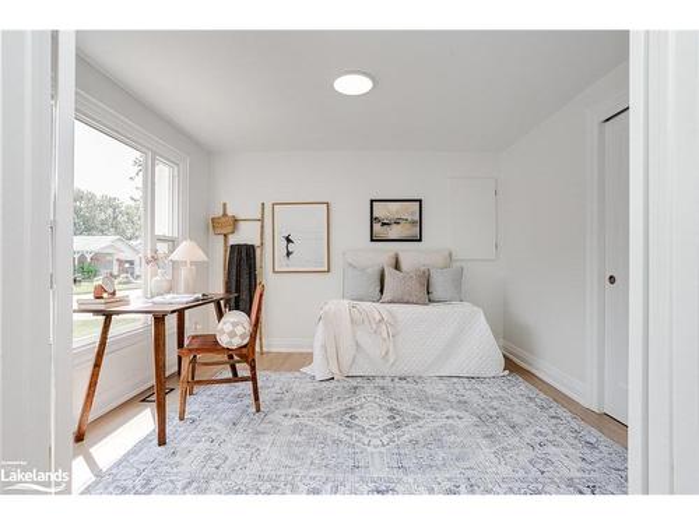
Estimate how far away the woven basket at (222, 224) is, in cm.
414.1
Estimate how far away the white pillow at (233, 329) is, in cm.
231.4
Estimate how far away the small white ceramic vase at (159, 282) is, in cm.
266.4
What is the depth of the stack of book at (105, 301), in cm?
211.7
